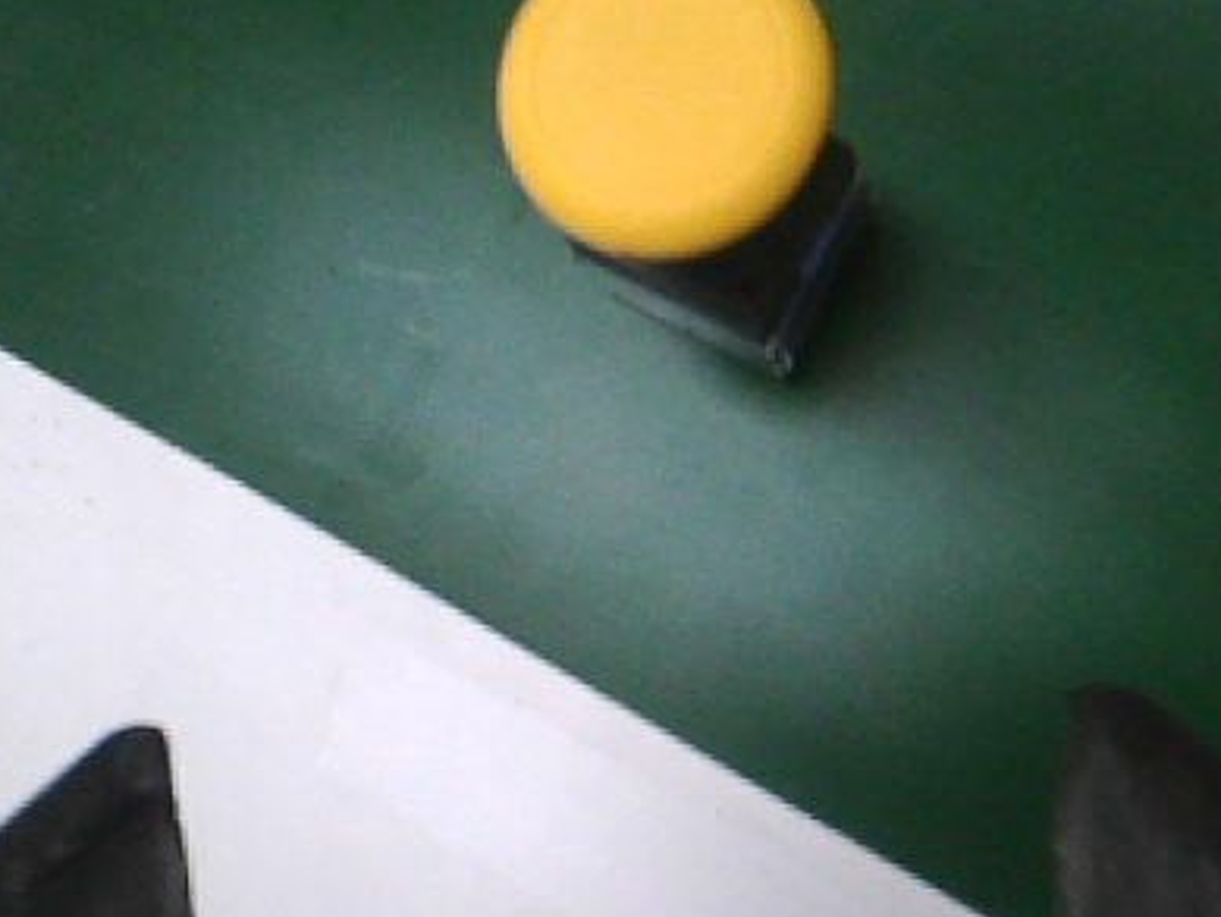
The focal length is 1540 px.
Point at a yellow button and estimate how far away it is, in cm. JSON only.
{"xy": [666, 58], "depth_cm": 15.5}
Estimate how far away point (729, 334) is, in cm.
21.6
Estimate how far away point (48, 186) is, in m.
0.27
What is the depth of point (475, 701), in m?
0.31
